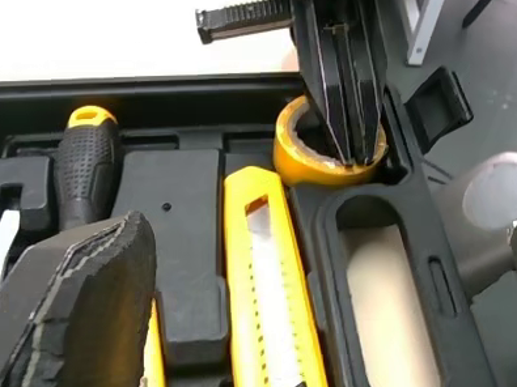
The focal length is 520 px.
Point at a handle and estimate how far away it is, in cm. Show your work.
Position in the image: (88, 156)
Edge pixels: (55, 165), (118, 173)
Size in pixels = √((118 - 55)² + (173 - 165)²) = 64 px
Actual size ≈ 2.7 cm
Depth = focal length · actual size / size in pixels = 520 · 2.7 / 64 = 21.9 cm
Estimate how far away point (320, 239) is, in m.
0.210
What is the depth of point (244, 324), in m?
0.189
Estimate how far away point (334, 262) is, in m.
0.204
